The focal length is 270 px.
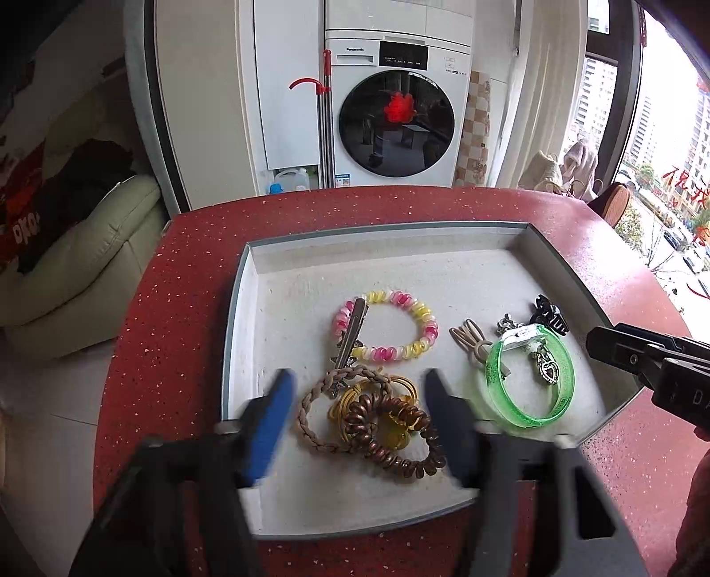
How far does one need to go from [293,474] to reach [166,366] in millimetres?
115

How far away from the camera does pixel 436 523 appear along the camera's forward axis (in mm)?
94

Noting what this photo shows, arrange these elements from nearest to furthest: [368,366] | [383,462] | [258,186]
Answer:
[383,462] < [368,366] < [258,186]

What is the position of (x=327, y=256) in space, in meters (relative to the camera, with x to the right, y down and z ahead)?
(-0.024, -0.036, 0.210)

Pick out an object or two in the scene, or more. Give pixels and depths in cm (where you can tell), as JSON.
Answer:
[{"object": "white tray", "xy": [284, 275], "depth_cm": 20.4}, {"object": "brown coil hair tie", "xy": [391, 437]}, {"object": "beige clip", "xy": [471, 337], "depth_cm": 16.2}, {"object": "cream sofa", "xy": [80, 249]}, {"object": "yellow tie", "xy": [391, 386]}, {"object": "braided band", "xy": [311, 413]}]

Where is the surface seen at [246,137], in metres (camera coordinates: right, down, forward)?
(-0.334, -0.496, 0.659)

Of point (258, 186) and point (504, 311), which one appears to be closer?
point (504, 311)

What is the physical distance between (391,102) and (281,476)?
1170 millimetres

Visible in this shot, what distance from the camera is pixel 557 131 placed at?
69.6 cm

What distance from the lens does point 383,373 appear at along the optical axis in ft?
0.481

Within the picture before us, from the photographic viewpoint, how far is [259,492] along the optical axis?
0.339ft

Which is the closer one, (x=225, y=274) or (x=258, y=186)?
(x=225, y=274)

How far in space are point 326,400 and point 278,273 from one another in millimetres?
111

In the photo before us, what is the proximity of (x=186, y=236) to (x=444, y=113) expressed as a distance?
3.712 feet

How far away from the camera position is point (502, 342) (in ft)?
0.499

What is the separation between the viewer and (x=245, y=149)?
2.259 ft

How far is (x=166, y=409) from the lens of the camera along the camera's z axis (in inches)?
5.14

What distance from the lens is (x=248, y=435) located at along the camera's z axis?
6.8cm
